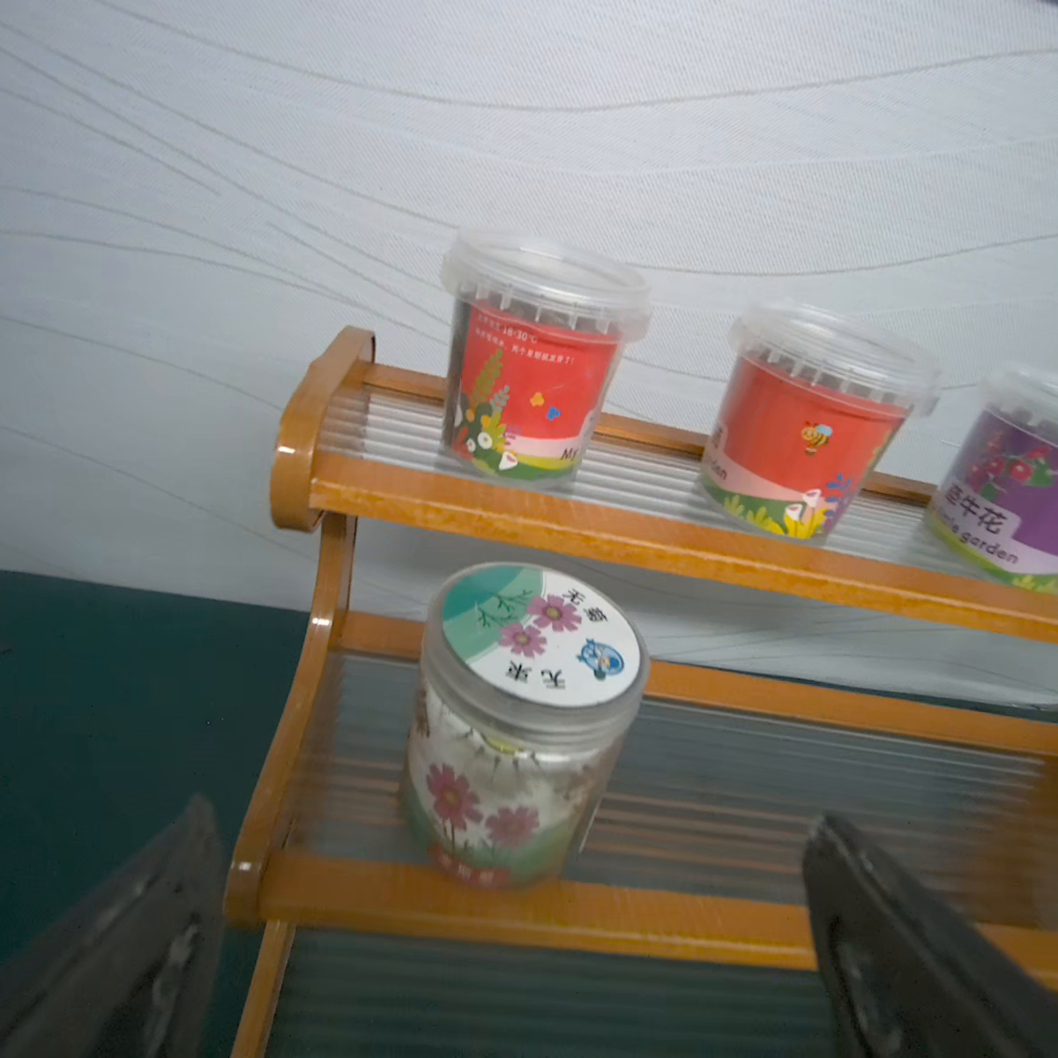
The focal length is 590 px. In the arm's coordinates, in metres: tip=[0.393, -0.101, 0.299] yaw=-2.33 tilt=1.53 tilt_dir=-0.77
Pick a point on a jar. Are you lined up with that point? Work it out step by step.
Jar: at (518, 732)
Where the gripper would land if lowered vertically: below the image
Offset right in the image: about 0.013 m
Offset up in the image: about 0.075 m
Image right, in the arm's axes = (cos(yaw), sin(yaw)) = (cos(-2.33), sin(-2.33)) = (-0.688, -0.725)
Image up, in the arm's axes = (-sin(yaw), cos(yaw)) = (0.725, -0.688)
Move = offset right * image right + offset up * image up = 0.013 * (-0.688, -0.725) + 0.075 * (0.725, -0.688) = (0.045, -0.061) m
Goal = tip + move = (0.393, -0.101) + (0.045, -0.061) = (0.438, -0.162) m
Length of the move = sqrt(0.045^2 + (-0.061)^2) = 0.076 m
Lined up (within 0.02 m)? 0.076 >= 0.02, so no
